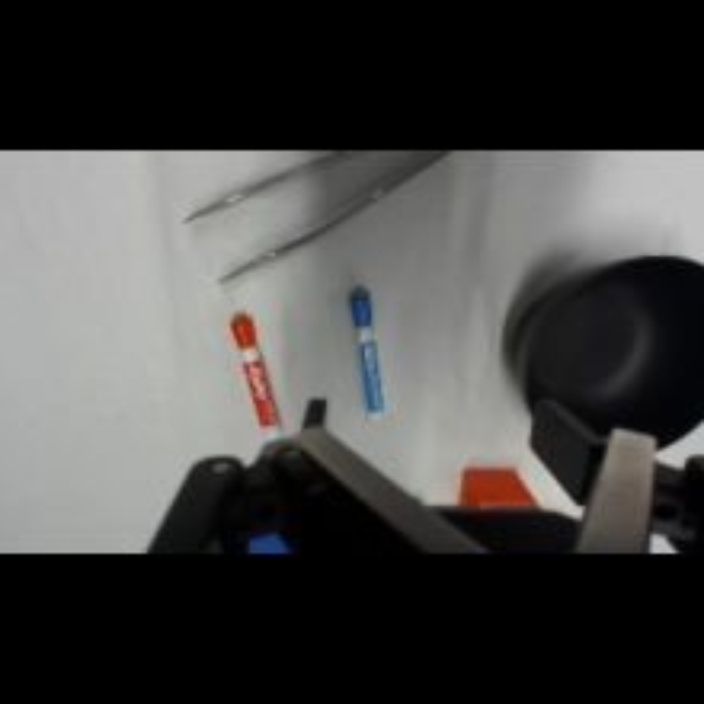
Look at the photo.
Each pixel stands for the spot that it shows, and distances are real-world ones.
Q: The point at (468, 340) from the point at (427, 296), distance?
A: Roughly 6.1 cm.
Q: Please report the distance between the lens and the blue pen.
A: Roughly 35.1 cm.
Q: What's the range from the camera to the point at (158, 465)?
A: Roughly 39.8 cm.
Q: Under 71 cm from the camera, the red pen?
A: Yes.
